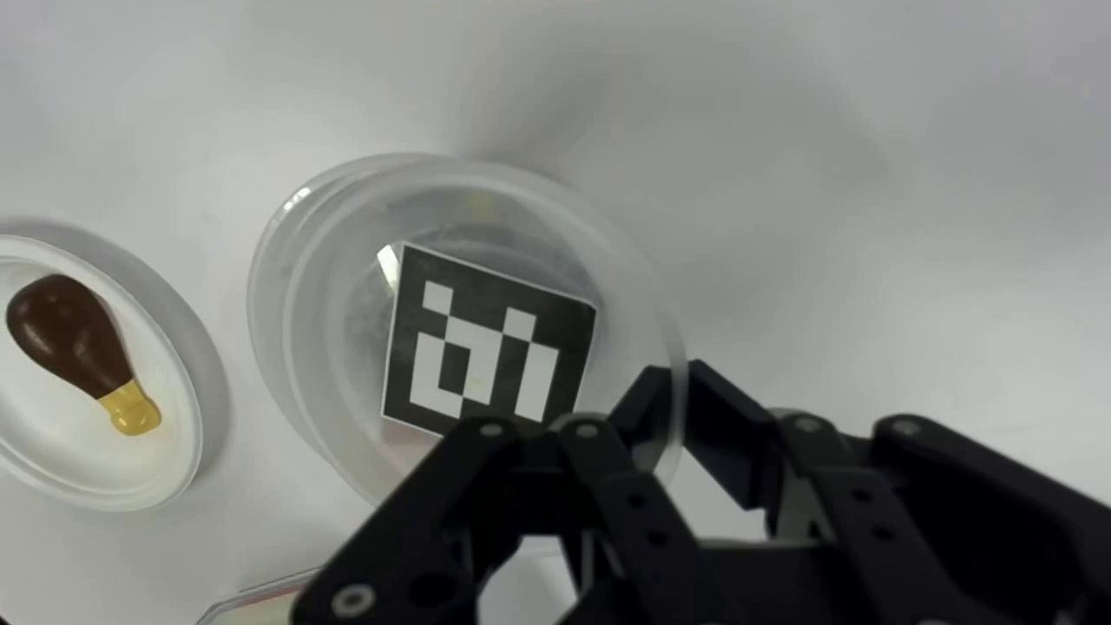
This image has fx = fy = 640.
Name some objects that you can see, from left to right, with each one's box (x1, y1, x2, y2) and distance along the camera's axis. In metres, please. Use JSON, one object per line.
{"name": "white plate", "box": [0, 236, 202, 511], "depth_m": 0.340}
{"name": "toy chicken drumstick", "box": [7, 275, 161, 436], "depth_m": 0.297}

